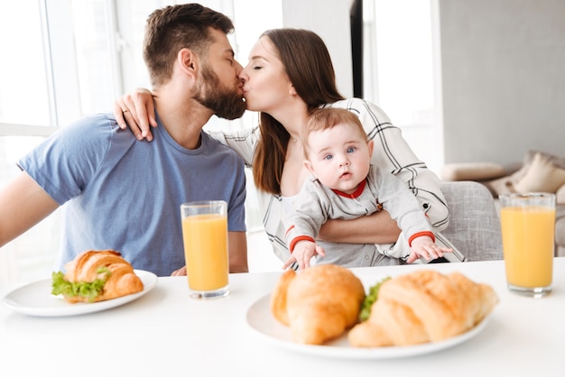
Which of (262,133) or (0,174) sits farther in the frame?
(0,174)

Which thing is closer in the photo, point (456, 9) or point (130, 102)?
point (130, 102)

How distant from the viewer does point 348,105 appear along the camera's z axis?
195cm

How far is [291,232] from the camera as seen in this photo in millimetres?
1519

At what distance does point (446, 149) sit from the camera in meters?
6.23

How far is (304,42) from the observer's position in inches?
81.4

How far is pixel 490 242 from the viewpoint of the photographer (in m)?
1.87

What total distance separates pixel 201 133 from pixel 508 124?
201 inches

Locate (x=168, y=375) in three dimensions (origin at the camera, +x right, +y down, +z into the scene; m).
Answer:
(-0.15, 0.24, 0.66)

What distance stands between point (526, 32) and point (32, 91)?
5237 mm

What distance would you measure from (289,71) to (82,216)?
96 centimetres

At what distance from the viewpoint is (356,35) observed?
5613 millimetres

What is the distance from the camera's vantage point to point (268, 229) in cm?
210

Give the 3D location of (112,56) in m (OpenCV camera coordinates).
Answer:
(-1.38, -1.07, 4.17)

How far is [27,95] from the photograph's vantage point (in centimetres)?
300

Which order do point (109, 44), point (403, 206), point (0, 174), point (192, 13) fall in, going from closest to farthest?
point (403, 206) → point (192, 13) → point (0, 174) → point (109, 44)

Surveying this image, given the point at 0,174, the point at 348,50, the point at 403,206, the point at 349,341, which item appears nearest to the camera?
the point at 349,341

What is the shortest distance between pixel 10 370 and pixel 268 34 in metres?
1.70

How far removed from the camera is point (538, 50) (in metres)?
5.89

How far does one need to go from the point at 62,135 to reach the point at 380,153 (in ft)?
3.50

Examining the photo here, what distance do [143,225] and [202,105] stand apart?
52 centimetres

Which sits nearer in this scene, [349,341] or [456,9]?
[349,341]

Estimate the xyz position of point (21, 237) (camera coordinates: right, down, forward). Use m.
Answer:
(-1.42, 0.27, 2.79)
